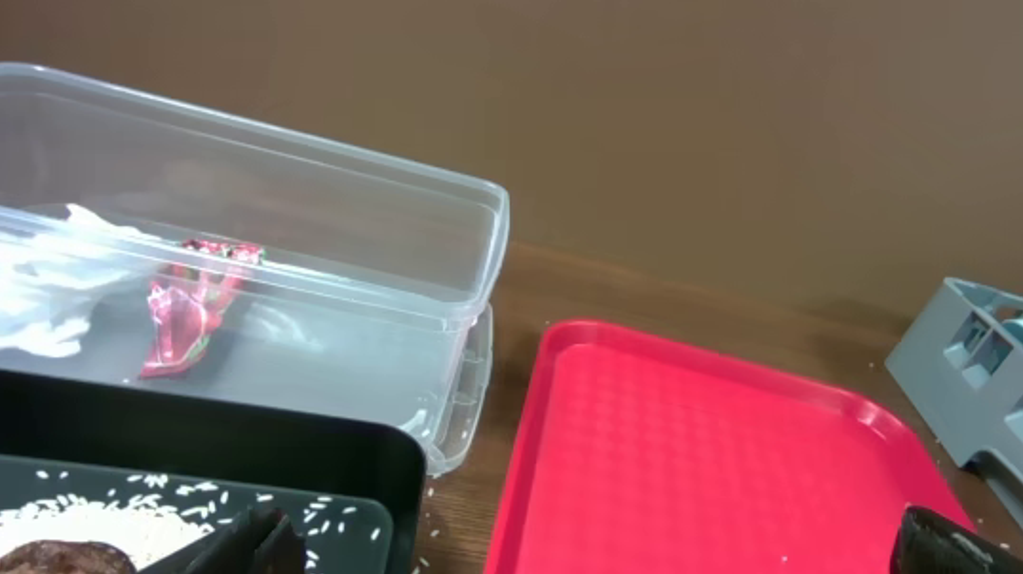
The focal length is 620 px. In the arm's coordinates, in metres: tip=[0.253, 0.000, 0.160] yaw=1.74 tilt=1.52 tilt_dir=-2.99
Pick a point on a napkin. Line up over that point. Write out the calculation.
Napkin: pixel (42, 291)
Where the gripper would land: below the image
Gap right in the image ≈ -0.246 m
Gap up in the image ≈ 0.202 m
Image right, in the arm's axes = (cos(yaw), sin(yaw)) = (cos(1.74), sin(1.74)) = (-0.168, 0.986)
Image up, in the arm's axes = (-sin(yaw), cos(yaw)) = (-0.986, -0.168)
Move = gap right × image right + gap up × image up = -0.246 × (-0.168, 0.986) + 0.202 × (-0.986, -0.168) = (-0.158, -0.276) m
Target = tip + move = (0.253, 0.000) + (-0.158, -0.276) = (0.095, -0.276) m
Length of the move = √((-0.158)² + (-0.276)²) = 0.318 m
Lined up to begin with (within 0.02 m)? 0.318 ≥ 0.02, so no
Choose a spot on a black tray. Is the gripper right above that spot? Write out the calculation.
Black tray: pixel (394, 548)
Where the gripper would land: below the image
Gap right in the image ≈ -0.045 m
Gap up in the image ≈ 0.126 m
Image right, in the arm's axes = (cos(yaw), sin(yaw)) = (cos(1.74), sin(1.74)) = (-0.168, 0.986)
Image up, in the arm's axes = (-sin(yaw), cos(yaw)) = (-0.986, -0.168)
Move = gap right × image right + gap up × image up = -0.045 × (-0.168, 0.986) + 0.126 × (-0.986, -0.168) = (-0.117, -0.066) m
Target = tip + move = (0.253, 0.000) + (-0.117, -0.066) = (0.136, -0.066) m
Length of the move = √((-0.117)² + (-0.066)²) = 0.134 m
Lined up (within 0.02 m)? 0.134 ≥ 0.02, so no
